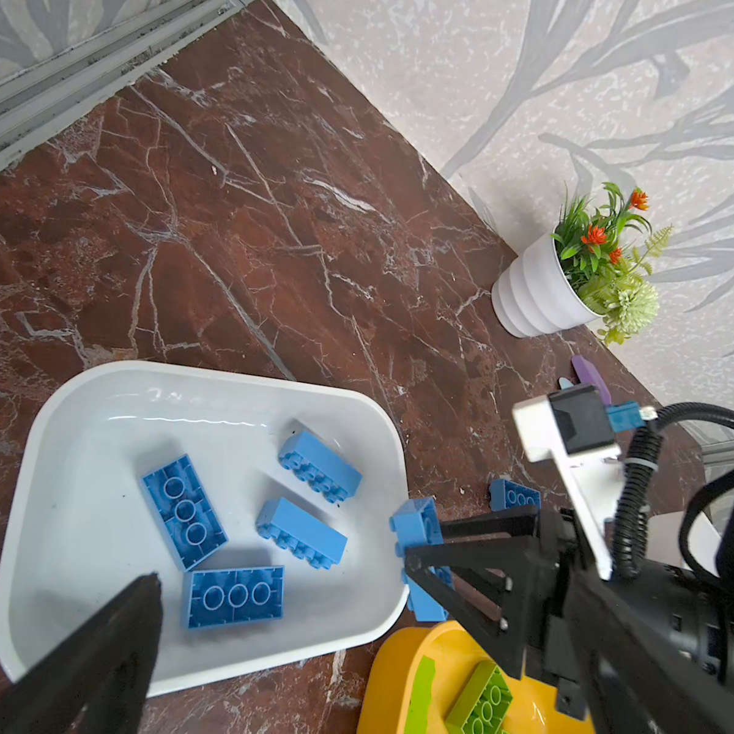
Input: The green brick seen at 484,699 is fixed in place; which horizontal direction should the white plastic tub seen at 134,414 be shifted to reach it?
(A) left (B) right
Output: (B)
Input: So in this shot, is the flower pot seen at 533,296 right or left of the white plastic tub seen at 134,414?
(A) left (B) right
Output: (B)
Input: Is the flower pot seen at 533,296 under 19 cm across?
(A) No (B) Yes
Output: (B)
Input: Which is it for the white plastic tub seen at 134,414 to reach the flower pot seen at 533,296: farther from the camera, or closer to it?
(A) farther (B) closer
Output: (A)
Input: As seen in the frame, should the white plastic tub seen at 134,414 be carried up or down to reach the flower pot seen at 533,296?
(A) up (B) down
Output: (A)
